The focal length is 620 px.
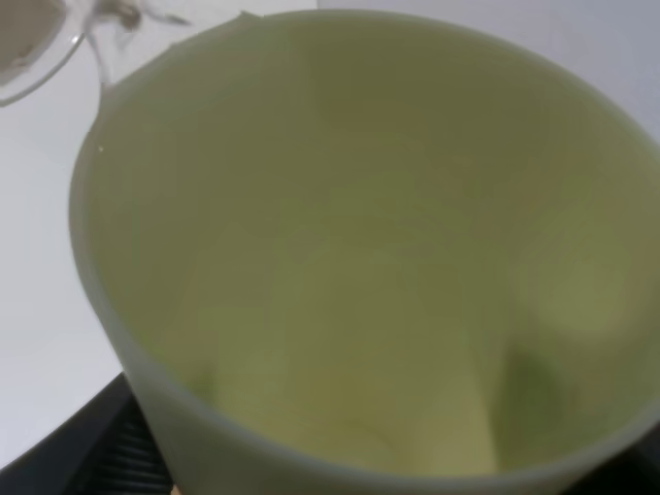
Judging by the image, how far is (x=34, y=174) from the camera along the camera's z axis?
23.2cm

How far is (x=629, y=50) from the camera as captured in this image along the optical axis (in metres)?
0.353

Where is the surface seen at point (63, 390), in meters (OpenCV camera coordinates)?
(-0.116, 0.061, 0.274)

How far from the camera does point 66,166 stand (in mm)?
244

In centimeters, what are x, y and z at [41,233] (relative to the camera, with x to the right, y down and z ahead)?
(-11.0, -0.7, 24.1)

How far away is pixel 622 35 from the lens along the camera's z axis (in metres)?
0.353

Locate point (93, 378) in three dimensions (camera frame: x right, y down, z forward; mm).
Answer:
(-107, 58, 286)

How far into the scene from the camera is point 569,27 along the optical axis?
36.7 cm

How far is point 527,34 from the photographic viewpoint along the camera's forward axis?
0.378m

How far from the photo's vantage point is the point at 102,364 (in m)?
0.289

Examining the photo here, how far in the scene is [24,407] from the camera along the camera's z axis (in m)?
0.259

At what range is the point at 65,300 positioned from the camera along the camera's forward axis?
0.261 m
